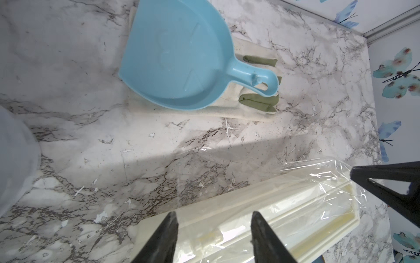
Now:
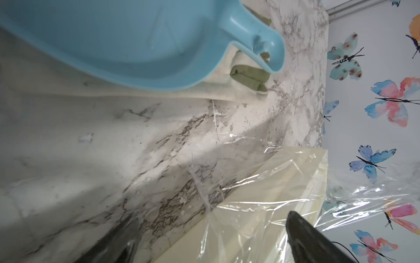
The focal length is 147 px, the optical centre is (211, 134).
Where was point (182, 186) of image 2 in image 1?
[201, 174]
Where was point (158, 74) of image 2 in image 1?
[187, 103]
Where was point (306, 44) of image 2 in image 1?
[330, 69]
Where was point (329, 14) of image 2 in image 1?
[367, 37]
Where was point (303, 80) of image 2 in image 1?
[331, 101]
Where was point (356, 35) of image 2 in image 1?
[408, 49]
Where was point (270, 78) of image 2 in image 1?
[281, 101]
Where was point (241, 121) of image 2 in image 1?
[252, 135]
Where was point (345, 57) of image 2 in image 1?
[399, 73]
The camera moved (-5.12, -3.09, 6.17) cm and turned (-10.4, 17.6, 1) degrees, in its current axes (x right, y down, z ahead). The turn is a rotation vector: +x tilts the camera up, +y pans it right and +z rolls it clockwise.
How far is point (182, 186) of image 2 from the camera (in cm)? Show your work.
In image 1: (201, 174)
Lens distortion: small
With the camera's turn undone = (201, 174) rotated by (10.4, -17.6, -1) degrees = (155, 149)
Disparity in y = 149 - 186 = -37 px
Pixels from centre = 149 - 134 = 15 px
Depth = (focal length * move down - pixels from centre * move ahead) / disparity = (147 * (-3.09) - 15 * 6.17) / (-37) = (-454.23 - 92.55) / (-37) = -546.78 / (-37) = 14.8 cm
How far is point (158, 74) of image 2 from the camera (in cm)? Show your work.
In image 1: (187, 103)
Lens distortion: small, but non-square pixels can throw off triangulation
Estimated depth: about 10.4 cm
